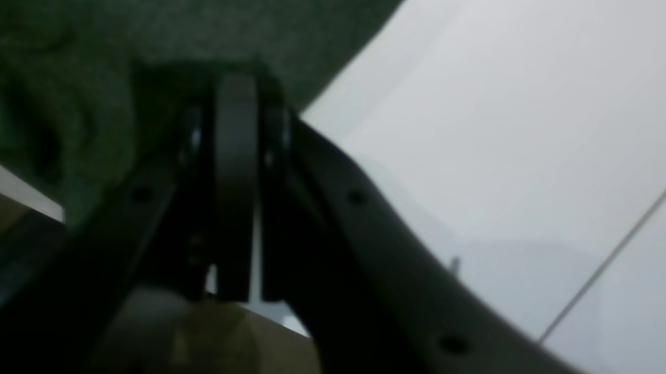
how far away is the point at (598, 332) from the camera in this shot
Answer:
Relative to the camera, the point at (598, 332) sits at a depth of 0.218 m.
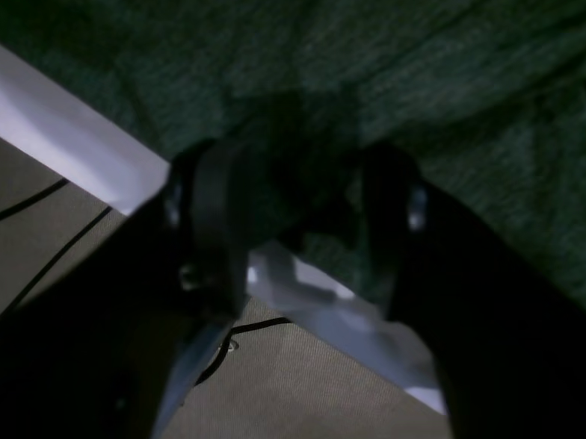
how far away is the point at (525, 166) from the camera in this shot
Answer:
Relative to the camera, the point at (525, 166) sits at a depth of 0.101 m.
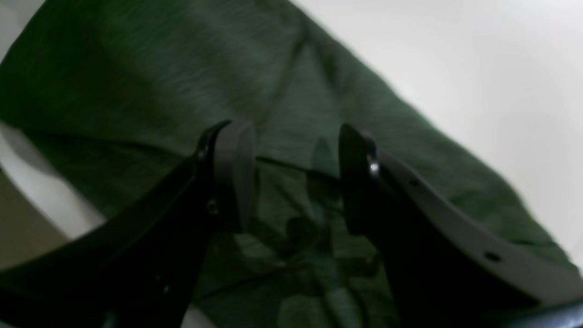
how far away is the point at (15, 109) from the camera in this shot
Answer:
Relative to the camera, the point at (15, 109) sits at a depth of 0.174 m.
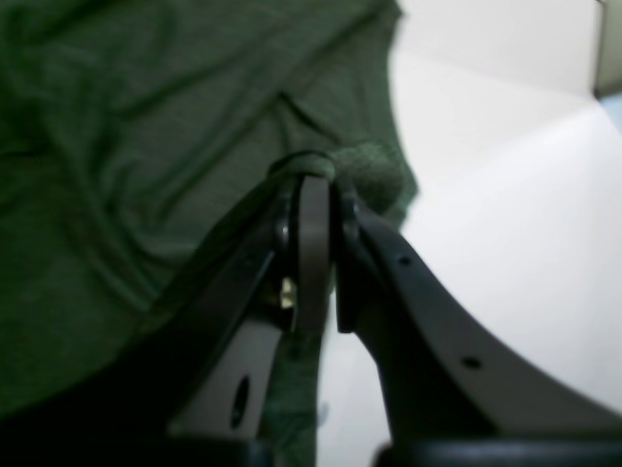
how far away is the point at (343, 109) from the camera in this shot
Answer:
Relative to the camera, the point at (343, 109) sits at a depth of 0.284 m.
